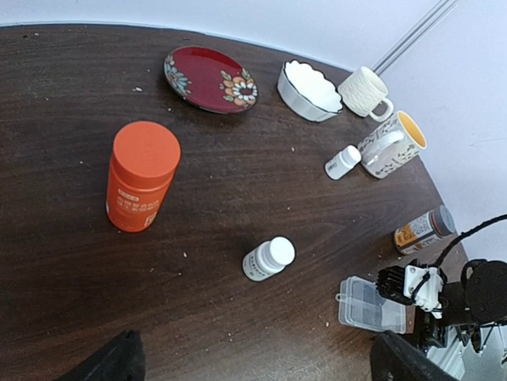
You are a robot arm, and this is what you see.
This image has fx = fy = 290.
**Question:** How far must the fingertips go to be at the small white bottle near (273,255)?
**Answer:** About 175 mm from the small white bottle near (273,255).

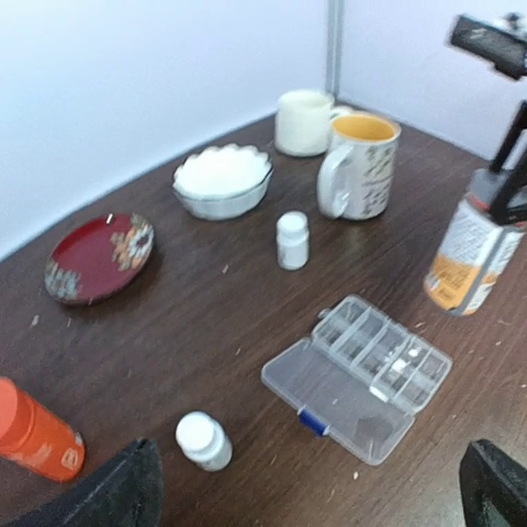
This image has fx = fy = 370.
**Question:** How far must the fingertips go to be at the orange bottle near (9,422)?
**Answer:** About 233 mm from the orange bottle near (9,422).

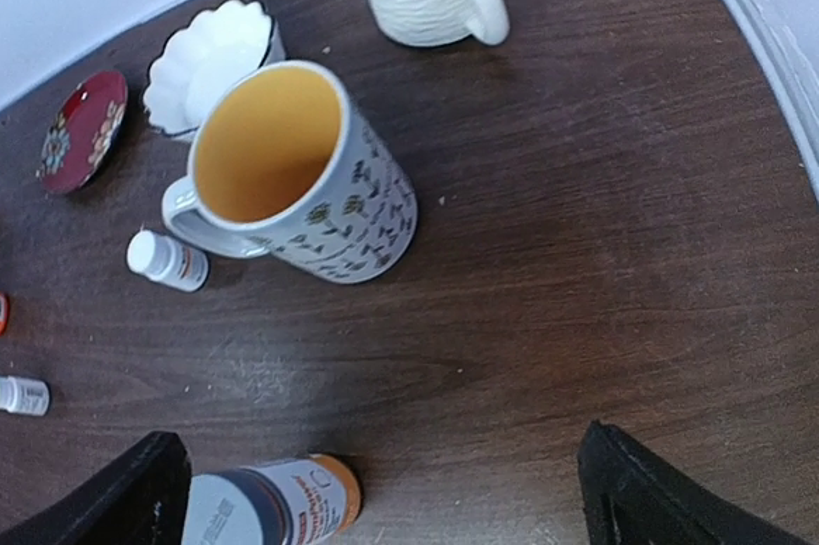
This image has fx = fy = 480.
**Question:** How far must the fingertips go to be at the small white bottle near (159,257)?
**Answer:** About 259 mm from the small white bottle near (159,257).

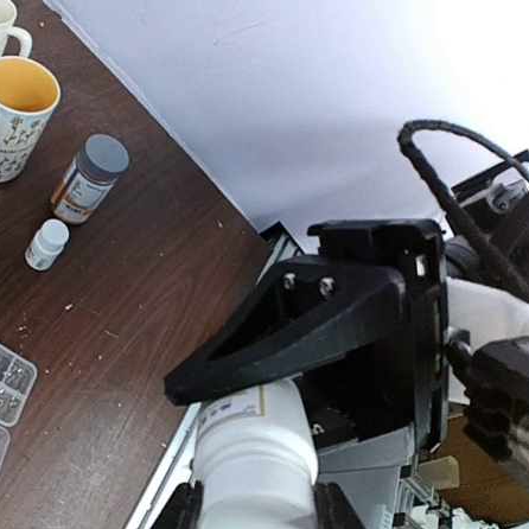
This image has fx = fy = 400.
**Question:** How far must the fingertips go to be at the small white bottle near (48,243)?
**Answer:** About 344 mm from the small white bottle near (48,243).

